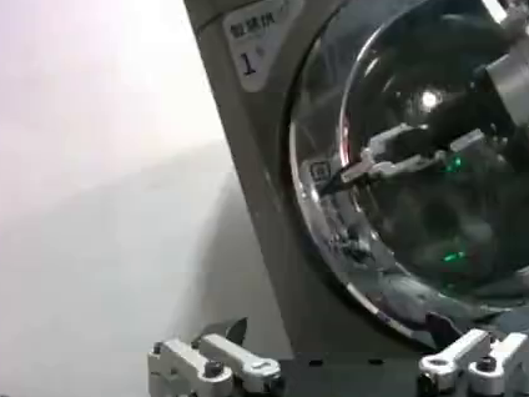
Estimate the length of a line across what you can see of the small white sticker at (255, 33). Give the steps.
Physical size ≈ 9.8 cm
Edges: (224, 17), (281, 46)
Size in the image = √((281 − 224)² + (46 − 17)²) = 64 px
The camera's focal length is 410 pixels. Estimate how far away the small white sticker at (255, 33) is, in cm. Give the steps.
Distance from the camera = focal length × physical size ÷ size in the image = 410 × 9.8 ÷ 64 = 62.8 cm
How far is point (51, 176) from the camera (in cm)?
147.2
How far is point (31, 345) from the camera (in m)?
1.351
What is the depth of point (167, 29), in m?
1.607
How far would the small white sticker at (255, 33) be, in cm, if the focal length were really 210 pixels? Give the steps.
Distance from the camera = focal length × physical size ÷ size in the image = 210 × 9.8 ÷ 64 = 32.2 cm
